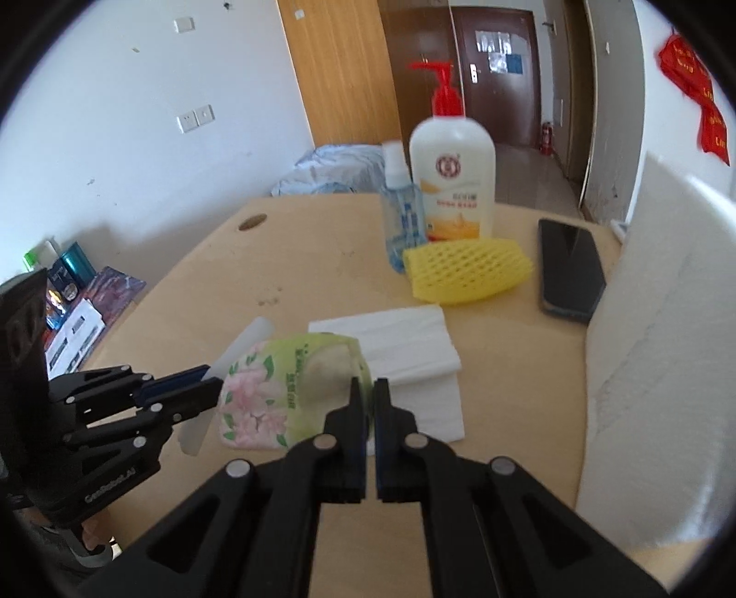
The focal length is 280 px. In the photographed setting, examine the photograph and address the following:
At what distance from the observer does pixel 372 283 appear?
28.1 centimetres

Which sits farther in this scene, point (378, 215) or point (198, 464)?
point (378, 215)

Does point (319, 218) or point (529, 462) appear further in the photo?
point (319, 218)

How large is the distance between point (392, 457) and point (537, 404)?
5.71 inches

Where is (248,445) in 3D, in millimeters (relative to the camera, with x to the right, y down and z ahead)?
(-55, 60, 110)

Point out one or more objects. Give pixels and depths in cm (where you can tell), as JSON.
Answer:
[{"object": "folded white paper napkin", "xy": [405, 341], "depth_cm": 21.8}, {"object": "black smartphone", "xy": [571, 267], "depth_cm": 23.0}, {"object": "yellow foam fruit net", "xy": [469, 272]}, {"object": "small blue transparent spray bottle", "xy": [405, 216]}, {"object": "red pump", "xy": [448, 101], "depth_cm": 17.7}, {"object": "large white paper towel sheet", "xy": [663, 322]}]

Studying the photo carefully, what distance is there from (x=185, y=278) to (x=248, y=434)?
365 mm

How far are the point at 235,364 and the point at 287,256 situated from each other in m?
0.247

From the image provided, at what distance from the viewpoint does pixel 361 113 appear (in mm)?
1261

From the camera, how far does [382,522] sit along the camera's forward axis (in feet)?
0.440

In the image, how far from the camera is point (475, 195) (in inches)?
8.92

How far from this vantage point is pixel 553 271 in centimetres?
23.1

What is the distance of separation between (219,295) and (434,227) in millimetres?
266

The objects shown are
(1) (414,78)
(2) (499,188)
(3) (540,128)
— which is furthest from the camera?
(3) (540,128)

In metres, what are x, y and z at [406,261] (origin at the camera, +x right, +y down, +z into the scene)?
(0.035, -0.048, 0.260)

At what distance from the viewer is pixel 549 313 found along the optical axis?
213 millimetres

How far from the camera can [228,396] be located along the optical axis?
11.7 cm

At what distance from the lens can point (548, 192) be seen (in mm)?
1885
